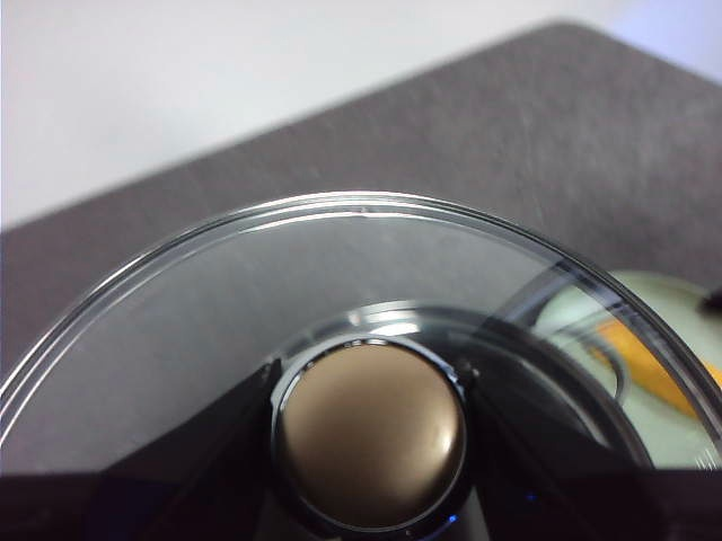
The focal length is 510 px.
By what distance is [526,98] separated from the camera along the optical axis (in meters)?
0.764

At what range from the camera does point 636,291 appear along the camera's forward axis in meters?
0.493

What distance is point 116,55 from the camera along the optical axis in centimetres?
57.1

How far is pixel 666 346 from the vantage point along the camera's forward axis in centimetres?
16.3

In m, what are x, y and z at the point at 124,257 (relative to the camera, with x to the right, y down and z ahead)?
(-0.281, -0.016, 0.591)

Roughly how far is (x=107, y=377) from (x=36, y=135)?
526mm

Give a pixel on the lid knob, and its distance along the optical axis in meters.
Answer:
(369, 434), 0.098 meters

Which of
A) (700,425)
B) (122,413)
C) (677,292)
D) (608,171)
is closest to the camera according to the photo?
(700,425)

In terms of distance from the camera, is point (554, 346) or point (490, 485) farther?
point (554, 346)

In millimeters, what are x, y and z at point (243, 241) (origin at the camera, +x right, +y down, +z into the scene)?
(-43, -10, 176)

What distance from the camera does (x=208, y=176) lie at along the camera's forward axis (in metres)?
0.683

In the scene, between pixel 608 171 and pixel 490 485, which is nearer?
pixel 490 485

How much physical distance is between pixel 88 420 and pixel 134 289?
48mm

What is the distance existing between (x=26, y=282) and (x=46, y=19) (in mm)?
278

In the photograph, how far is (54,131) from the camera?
0.583 meters

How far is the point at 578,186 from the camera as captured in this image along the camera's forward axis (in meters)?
0.625

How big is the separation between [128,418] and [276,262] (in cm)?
7.7

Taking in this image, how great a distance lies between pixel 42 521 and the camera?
0.052 m
